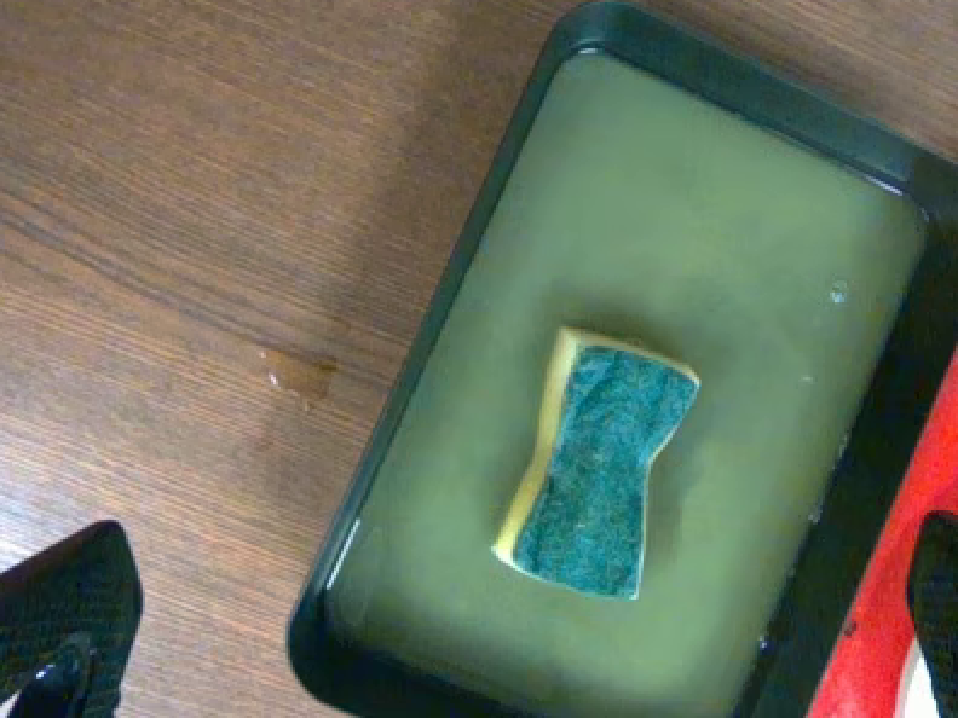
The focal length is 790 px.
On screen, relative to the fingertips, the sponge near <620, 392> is higher.
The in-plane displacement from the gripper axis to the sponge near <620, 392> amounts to 3 cm to the right and 9 cm down.
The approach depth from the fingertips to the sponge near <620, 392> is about 17 cm.
